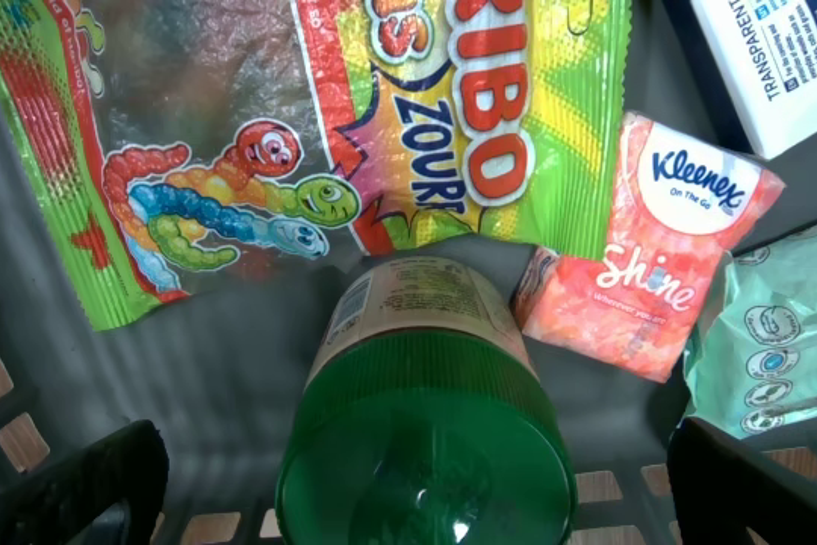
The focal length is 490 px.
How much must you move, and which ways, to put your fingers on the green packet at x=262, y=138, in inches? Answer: 1.6 inches to the left; 1.9 inches up; 2.4 inches forward.
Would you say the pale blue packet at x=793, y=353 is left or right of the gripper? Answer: Right.
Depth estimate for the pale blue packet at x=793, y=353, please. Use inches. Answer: 5.8 inches.
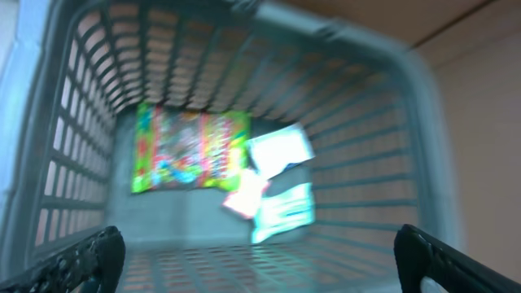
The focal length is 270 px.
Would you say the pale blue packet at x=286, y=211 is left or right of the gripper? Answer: Right.
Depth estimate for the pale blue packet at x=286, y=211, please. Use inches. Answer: 18.2 inches.
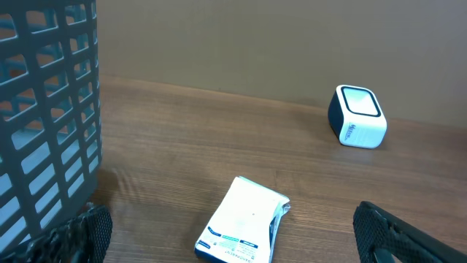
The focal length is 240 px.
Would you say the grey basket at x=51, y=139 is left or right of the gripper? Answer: Left.
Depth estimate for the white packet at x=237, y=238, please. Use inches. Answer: 9.8 inches.
